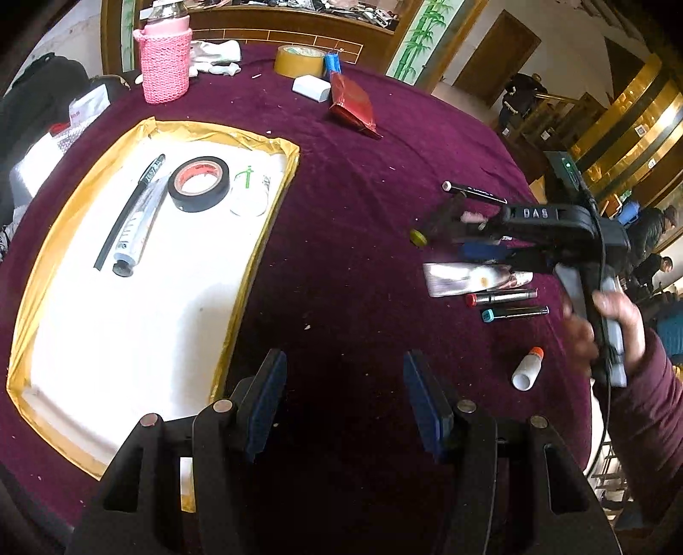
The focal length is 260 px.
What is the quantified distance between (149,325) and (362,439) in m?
0.179

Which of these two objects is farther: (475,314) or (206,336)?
(475,314)

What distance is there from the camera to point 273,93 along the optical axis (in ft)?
1.064

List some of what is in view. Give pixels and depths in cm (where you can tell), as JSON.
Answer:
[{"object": "orange cap", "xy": [537, 352], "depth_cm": 24.0}, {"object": "pink knitted sleeve", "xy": [165, 63]}, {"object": "gold-rimmed white tray", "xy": [273, 201], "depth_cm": 19.3}]

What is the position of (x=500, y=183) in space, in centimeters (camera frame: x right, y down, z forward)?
(31.4, -20.9, 42.2)

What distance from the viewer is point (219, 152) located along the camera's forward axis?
21.1 centimetres

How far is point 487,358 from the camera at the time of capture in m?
0.237

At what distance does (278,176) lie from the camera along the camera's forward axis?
0.688ft

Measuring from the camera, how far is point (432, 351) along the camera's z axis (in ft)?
0.724

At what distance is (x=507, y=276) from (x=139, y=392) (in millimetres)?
392

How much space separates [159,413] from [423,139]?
1.656ft

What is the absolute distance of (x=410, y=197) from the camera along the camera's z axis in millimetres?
299

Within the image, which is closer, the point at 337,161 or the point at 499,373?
the point at 499,373

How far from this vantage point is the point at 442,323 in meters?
0.237

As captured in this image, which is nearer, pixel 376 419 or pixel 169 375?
pixel 169 375

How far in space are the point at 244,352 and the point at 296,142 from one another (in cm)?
25.0

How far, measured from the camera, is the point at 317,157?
0.280m

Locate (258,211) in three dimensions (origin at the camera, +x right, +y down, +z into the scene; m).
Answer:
(-0.070, -0.064, 0.204)
